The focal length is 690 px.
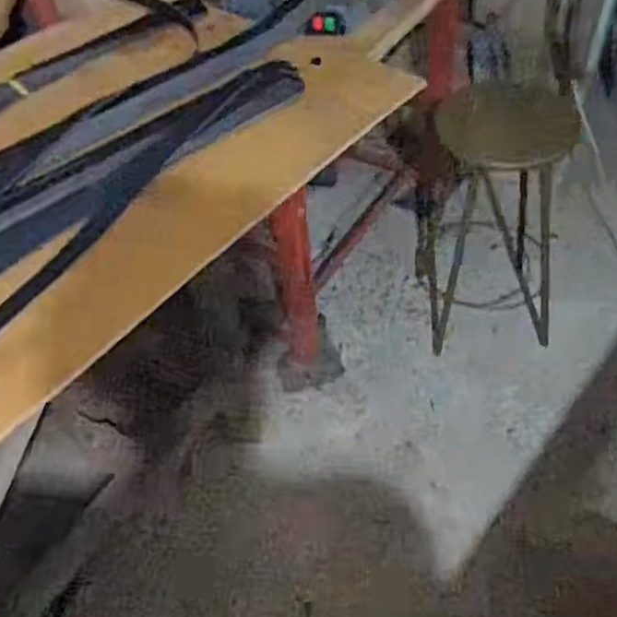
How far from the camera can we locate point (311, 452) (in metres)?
1.644

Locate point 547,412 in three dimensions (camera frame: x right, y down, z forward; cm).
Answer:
(57.1, 24.8, 165.5)

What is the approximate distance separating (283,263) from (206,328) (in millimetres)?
232

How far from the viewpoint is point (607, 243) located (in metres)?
1.900

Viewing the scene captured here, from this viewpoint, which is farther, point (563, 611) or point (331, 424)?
point (331, 424)

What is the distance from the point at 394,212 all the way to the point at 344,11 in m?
0.791

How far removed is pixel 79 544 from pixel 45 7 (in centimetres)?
110.3

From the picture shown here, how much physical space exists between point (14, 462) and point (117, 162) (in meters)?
0.589

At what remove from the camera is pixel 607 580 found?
54.58 inches

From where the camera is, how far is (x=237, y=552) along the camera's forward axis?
156.6 cm

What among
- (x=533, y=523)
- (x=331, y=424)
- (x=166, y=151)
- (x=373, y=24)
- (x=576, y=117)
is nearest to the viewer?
(x=166, y=151)

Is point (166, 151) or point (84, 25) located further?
point (84, 25)

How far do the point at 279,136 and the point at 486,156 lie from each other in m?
1.103

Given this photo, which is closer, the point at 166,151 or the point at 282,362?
the point at 166,151

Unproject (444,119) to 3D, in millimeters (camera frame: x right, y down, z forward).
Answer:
(403, -563, 2023)

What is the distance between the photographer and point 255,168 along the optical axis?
1.036 m

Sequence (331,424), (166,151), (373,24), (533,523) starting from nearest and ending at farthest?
(166,151), (373,24), (533,523), (331,424)

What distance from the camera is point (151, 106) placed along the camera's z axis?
1.160 meters

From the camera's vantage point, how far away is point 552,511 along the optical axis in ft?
4.993

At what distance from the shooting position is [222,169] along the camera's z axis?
1037 mm

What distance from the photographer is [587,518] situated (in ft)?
4.959

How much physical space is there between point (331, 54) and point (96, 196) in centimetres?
52.0

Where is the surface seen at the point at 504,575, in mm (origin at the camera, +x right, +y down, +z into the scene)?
(404, 549, 1435)
